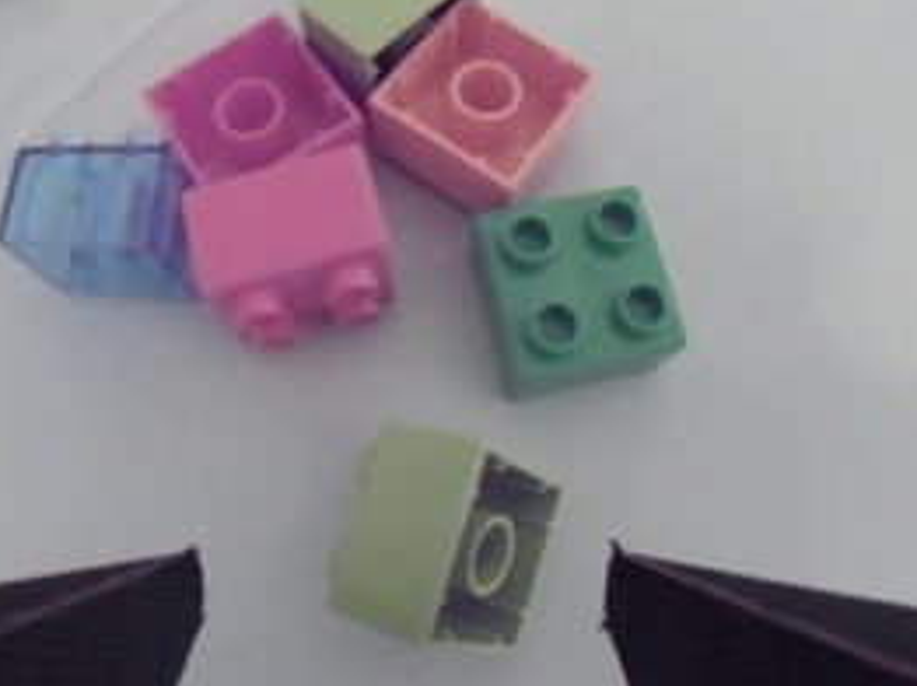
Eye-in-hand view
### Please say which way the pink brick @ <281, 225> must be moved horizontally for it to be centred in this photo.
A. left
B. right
B. right

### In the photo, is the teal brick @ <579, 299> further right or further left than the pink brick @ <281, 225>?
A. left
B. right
B. right

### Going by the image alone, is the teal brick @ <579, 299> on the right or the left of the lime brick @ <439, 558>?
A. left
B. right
B. right

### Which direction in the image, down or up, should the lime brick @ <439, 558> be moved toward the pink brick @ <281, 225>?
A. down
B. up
B. up

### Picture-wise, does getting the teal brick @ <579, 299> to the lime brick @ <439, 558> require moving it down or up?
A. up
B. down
B. down

